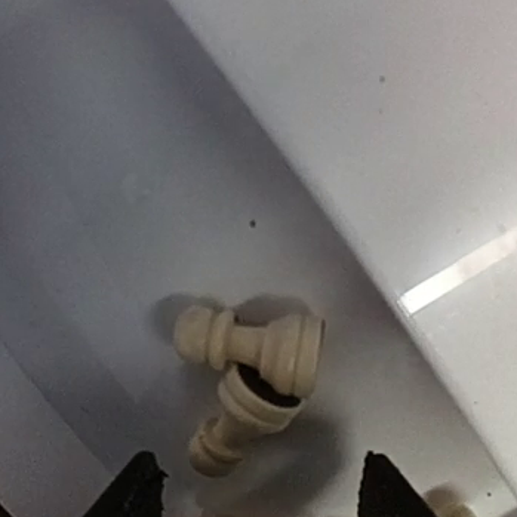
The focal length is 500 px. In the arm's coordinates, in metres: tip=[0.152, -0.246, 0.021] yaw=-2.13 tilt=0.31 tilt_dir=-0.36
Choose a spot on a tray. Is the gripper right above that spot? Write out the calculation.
Tray: pixel (482, 73)
Spot straight below the gripper: (265, 453)
Error right in the image ≈ 0.043 m
Error up in the image ≈ 0.081 m
Image right, in the arm's axes = (cos(yaw), sin(yaw)) = (cos(-2.13), sin(-2.13)) = (-0.531, -0.848)
Image up, in the arm's axes = (-sin(yaw), cos(yaw)) = (0.848, -0.531)
Move = error right × image right + error up × image up = 0.043 × (-0.531, -0.848) + 0.081 × (0.848, -0.531) = (0.046, -0.079) m
Target = tip + move = (0.152, -0.246) + (0.046, -0.079) = (0.198, -0.325) m
Distance to move = √(0.046² + (-0.079)²) = 0.091 m
Lined up (within 0.02 m)? 0.091 ≥ 0.02, so no
